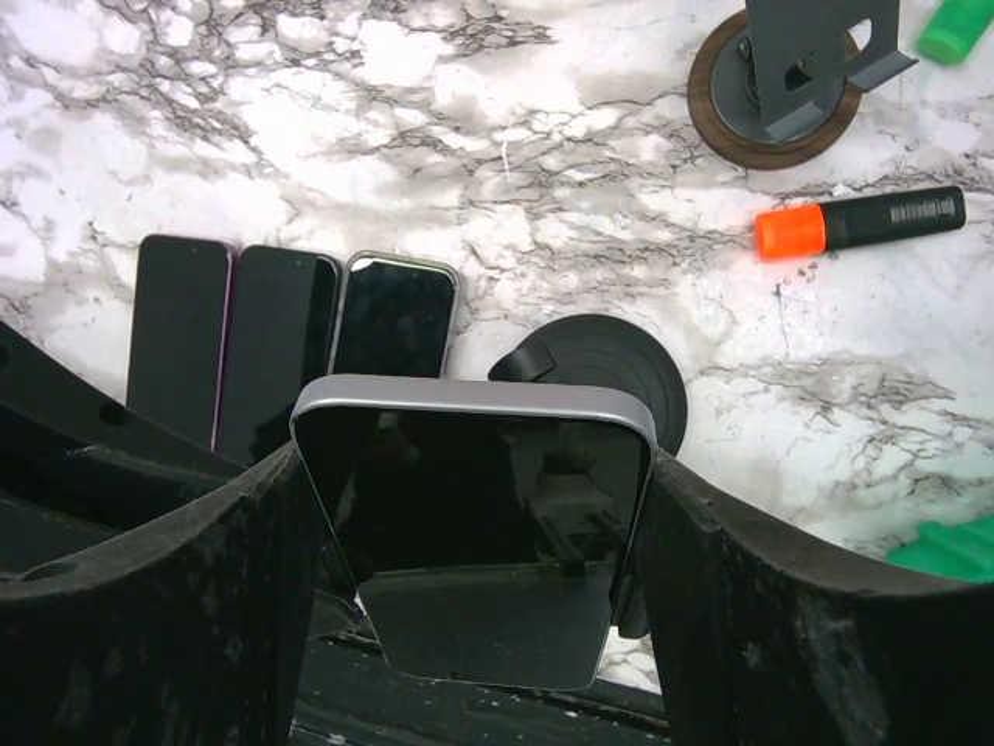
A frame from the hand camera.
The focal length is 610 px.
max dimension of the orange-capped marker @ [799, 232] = 10.7 cm
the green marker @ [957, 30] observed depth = 31.6 cm
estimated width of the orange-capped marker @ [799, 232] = 2.6 cm
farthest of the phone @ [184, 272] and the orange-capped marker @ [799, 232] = The phone
